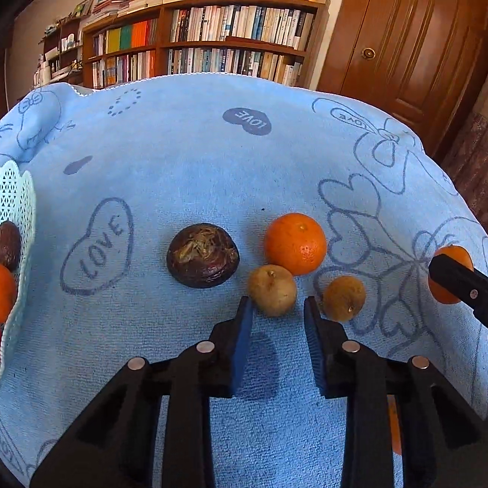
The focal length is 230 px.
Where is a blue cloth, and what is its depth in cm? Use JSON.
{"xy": [127, 165], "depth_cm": 17.2}
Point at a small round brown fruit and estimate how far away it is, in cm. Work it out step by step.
Location: (271, 285)
Edge pixels: (258, 268), (289, 310)
Apparent size = √((289 − 258)² + (310 − 268)²) = 52 px
True size ≈ 2.8 cm
Depth = focal length × true size / apparent size = 230 × 2.8 / 52 = 12.4 cm
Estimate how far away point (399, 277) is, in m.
0.16
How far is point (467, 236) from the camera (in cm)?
23.1
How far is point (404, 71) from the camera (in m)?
0.80
